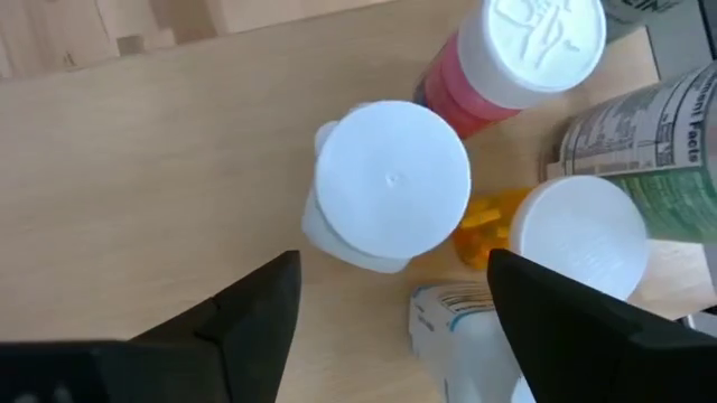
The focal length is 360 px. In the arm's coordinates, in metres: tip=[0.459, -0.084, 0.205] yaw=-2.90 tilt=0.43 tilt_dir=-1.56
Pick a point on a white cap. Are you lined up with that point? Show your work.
White cap: pixel (391, 184)
Where the gripper would land: (402, 264)
Error right in the picture ≈ -0.007 m
Error up in the picture ≈ 0.022 m
Picture right, in the arm's axes = (cos(yaw), sin(yaw)) = (cos(-2.90), sin(-2.90)) = (-0.971, -0.239)
Picture up, in the arm's axes = (-sin(yaw), cos(yaw)) = (0.239, -0.971)
Move = error right × picture right + error up × picture up = -0.007 × (-0.971, -0.239) + 0.022 × (0.239, -0.971) = (0.012, -0.020) m
Target = tip + move = (0.459, -0.084) + (0.012, -0.020) = (0.471, -0.104) m
Length of the move = √(0.012² + (-0.020)²) = 0.023 m
Lined up (within 0.02 m)? 0.023 ≥ 0.02, so no
